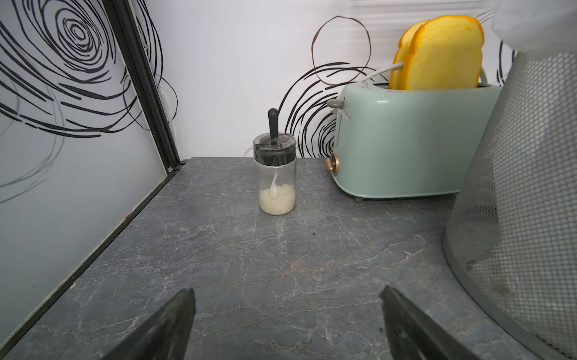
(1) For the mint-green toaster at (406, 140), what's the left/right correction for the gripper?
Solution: 16.5 centimeters right
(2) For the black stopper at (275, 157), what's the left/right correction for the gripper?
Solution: 1.5 centimeters left
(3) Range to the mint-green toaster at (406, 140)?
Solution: 27.7 centimeters
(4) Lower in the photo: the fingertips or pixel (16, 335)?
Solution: pixel (16, 335)
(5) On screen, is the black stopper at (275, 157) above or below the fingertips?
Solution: above
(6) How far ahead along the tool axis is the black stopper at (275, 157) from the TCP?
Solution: 19.6 centimeters
